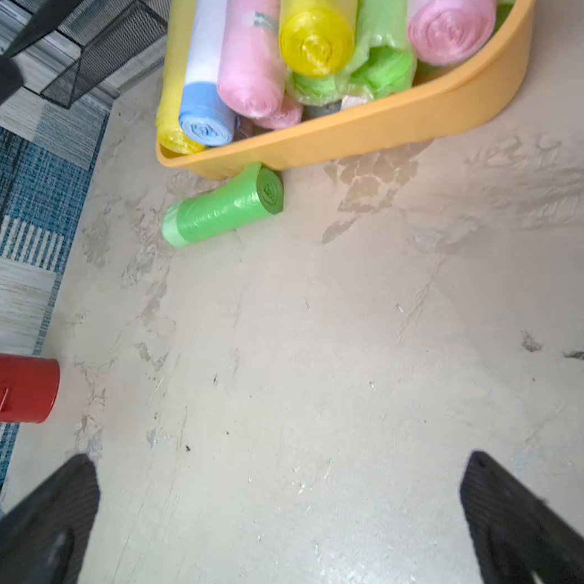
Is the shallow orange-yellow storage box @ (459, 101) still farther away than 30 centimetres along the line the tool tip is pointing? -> No.
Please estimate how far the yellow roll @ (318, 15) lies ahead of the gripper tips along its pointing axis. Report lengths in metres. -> Approx. 0.197 metres.
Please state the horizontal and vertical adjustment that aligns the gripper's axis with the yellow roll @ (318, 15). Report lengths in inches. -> Right 0.9 inches; up 4.4 inches.
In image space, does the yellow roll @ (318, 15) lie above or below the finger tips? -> Above.
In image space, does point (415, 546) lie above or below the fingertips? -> Below.
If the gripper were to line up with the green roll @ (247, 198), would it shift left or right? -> Left.
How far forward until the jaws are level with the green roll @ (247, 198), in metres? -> Approx. 0.276 metres.
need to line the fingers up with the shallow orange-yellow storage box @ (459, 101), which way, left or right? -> Right.
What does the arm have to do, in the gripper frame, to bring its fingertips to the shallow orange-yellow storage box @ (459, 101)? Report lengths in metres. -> Right 0.106 metres; up 0.071 metres; forward 0.178 metres.
